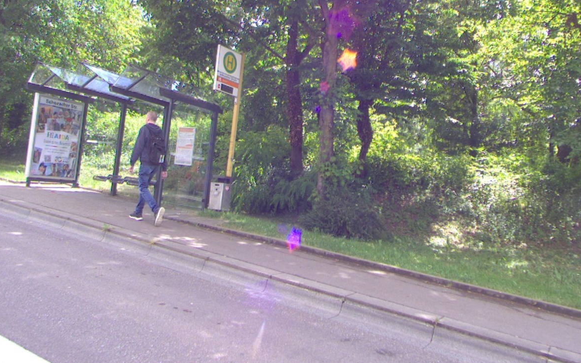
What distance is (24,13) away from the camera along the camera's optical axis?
1654 centimetres

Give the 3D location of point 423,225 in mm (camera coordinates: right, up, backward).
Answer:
(3203, -1004, -11708)

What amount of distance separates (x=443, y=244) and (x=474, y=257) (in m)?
1.11

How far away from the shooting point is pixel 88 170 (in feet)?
60.0

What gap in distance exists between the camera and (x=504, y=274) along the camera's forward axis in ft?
25.9

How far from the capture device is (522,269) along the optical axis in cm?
866

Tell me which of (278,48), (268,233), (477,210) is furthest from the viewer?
(278,48)

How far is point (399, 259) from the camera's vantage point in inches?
304

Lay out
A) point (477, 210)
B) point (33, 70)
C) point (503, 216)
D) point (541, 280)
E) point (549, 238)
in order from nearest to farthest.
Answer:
point (541, 280), point (549, 238), point (503, 216), point (477, 210), point (33, 70)

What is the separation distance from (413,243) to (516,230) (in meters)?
2.42

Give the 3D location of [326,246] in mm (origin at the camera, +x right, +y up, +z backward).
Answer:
(584, -1010, -7935)

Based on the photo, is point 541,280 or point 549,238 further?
point 549,238

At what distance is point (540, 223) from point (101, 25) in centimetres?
2237

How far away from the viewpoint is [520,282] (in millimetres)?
7211

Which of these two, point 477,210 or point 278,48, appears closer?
point 477,210

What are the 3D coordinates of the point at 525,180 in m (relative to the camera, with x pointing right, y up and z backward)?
(6.38, 0.03, -13.13)

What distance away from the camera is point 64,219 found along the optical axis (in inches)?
317

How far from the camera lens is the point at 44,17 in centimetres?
1937

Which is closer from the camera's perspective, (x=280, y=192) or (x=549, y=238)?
(x=549, y=238)

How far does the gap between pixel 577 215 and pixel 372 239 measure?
16.8 feet

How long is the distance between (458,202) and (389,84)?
360cm

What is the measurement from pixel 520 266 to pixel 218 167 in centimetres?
903

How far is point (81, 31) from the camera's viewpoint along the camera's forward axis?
776 inches
